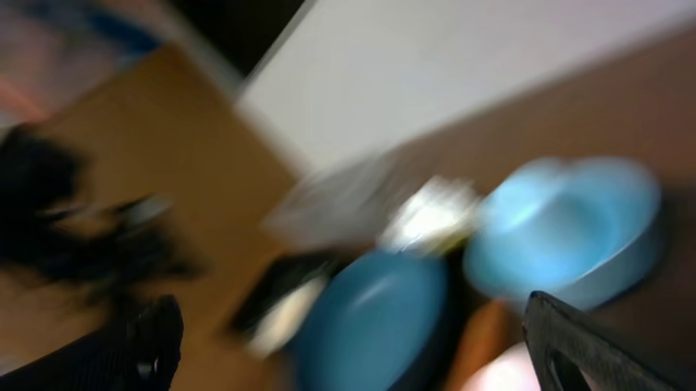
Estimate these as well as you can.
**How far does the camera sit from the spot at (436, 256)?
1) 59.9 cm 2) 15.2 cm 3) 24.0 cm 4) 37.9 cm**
4

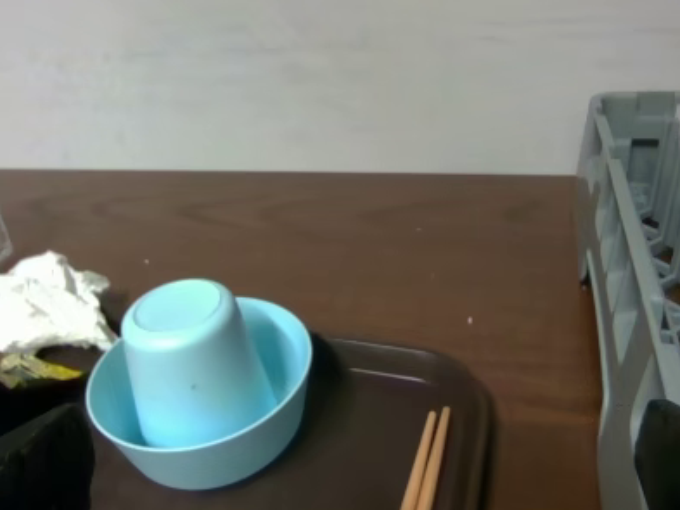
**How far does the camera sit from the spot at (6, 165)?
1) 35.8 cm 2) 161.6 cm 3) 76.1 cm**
3

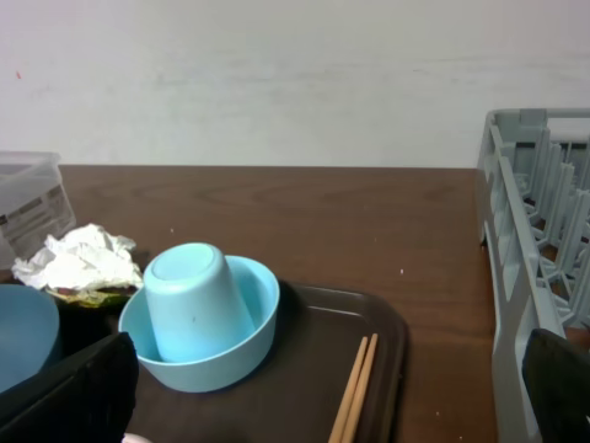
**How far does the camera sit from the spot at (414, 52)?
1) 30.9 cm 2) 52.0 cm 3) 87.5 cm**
2

